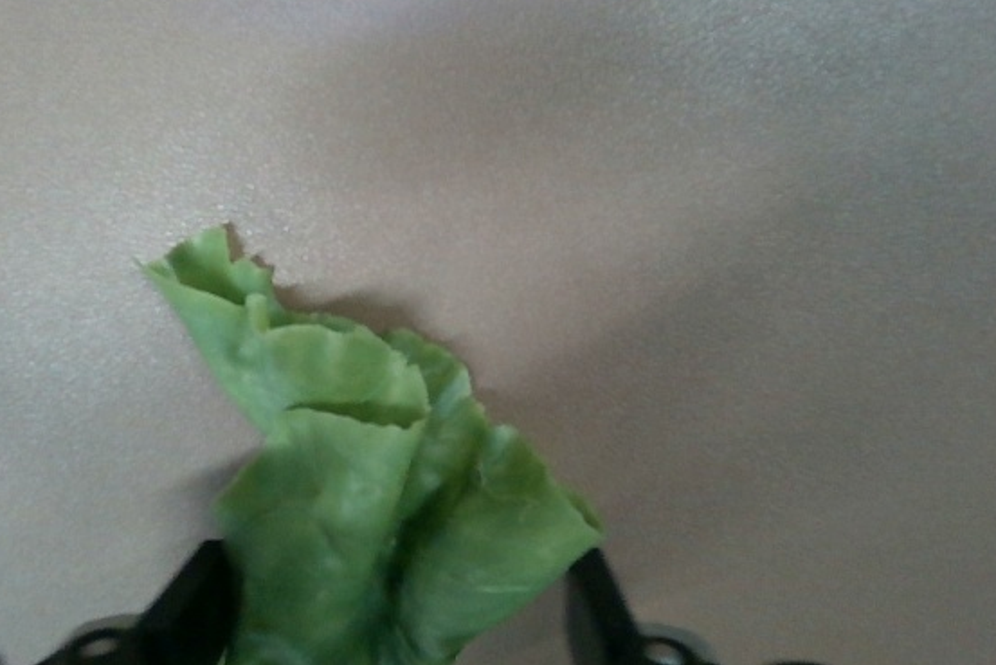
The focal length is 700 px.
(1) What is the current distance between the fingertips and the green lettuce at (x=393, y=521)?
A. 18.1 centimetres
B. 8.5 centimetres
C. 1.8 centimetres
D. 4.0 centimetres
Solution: D
